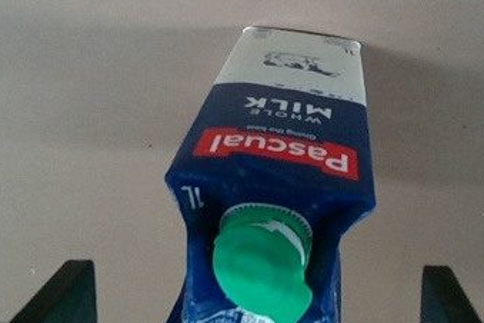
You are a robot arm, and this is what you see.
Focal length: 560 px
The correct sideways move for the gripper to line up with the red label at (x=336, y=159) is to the right.
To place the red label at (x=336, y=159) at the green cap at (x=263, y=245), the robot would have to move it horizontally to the left in the image.
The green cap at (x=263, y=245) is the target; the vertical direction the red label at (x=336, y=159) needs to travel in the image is down.
